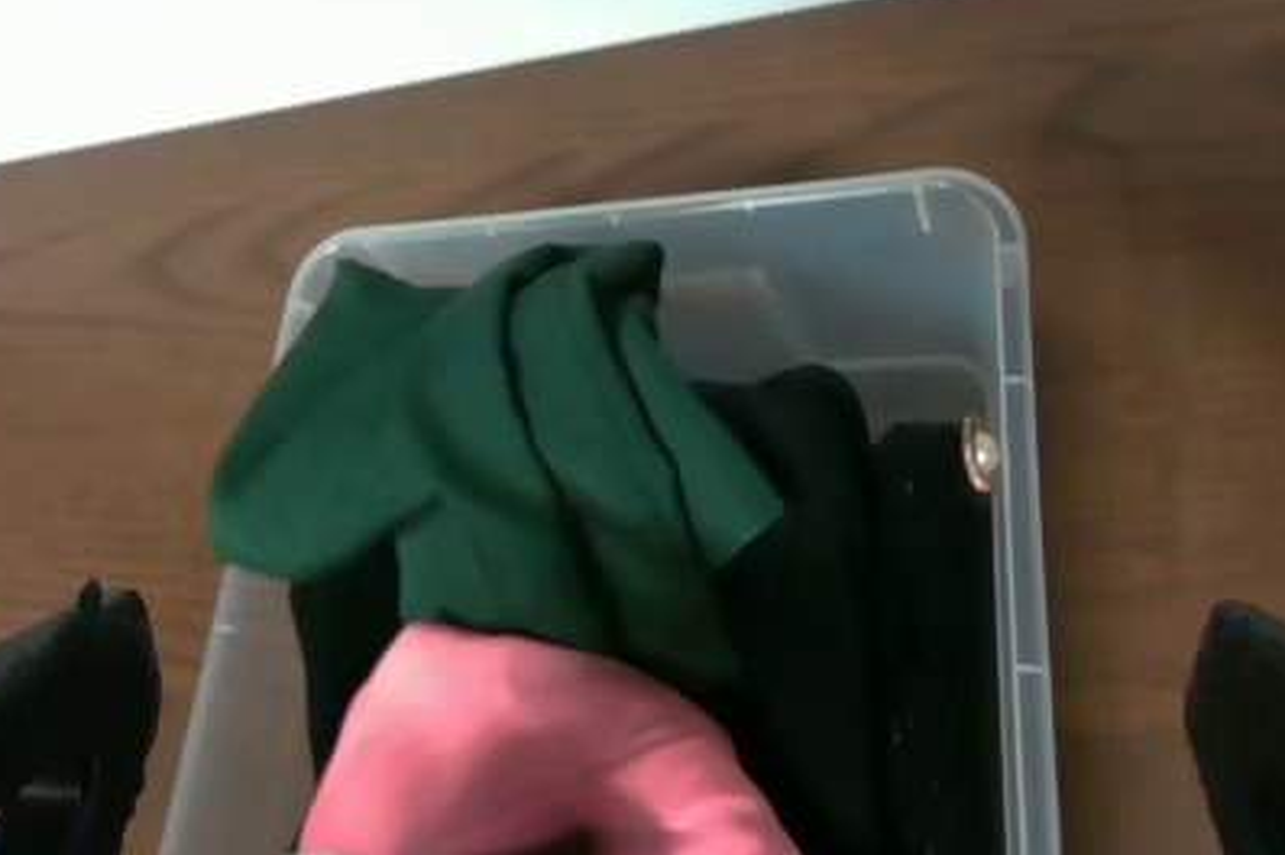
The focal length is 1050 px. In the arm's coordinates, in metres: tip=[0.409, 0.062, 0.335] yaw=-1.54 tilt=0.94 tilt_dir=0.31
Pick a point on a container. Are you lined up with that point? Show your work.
Container: pixel (856, 273)
Spot straight below the gripper: (972, 773)
Error right in the image ≈ -0.027 m
Error up in the image ≈ 0.178 m
Image right, in the arm's axes = (cos(yaw), sin(yaw)) = (cos(-1.54), sin(-1.54)) = (0.031, -1.000)
Image up, in the arm's axes = (-sin(yaw), cos(yaw)) = (1.000, 0.031)
Move = error right × image right + error up × image up = -0.027 × (0.031, -1.000) + 0.178 × (1.000, 0.031) = (0.177, 0.033) m
Target = tip + move = (0.409, 0.062) + (0.177, 0.033) = (0.586, 0.095) m
Length of the move = √(0.177² + 0.033²) = 0.180 m
Lined up (within 0.02 m)? 0.180 ≥ 0.02, so no
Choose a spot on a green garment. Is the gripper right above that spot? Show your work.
Green garment: pixel (480, 425)
Spot straight below the gripper: (972, 773)
Error right in the image ≈ -0.128 m
Error up in the image ≈ 0.096 m
Image right, in the arm's axes = (cos(yaw), sin(yaw)) = (cos(-1.54), sin(-1.54)) = (0.031, -1.000)
Image up, in the arm's axes = (-sin(yaw), cos(yaw)) = (1.000, 0.031)
Move = error right × image right + error up × image up = -0.128 × (0.031, -1.000) + 0.096 × (1.000, 0.031) = (0.092, 0.131) m
Target = tip + move = (0.409, 0.062) + (0.092, 0.131) = (0.501, 0.193) m
Length of the move = √(0.092² + 0.131²) = 0.160 m
Lined up (within 0.02 m)? 0.160 ≥ 0.02, so no
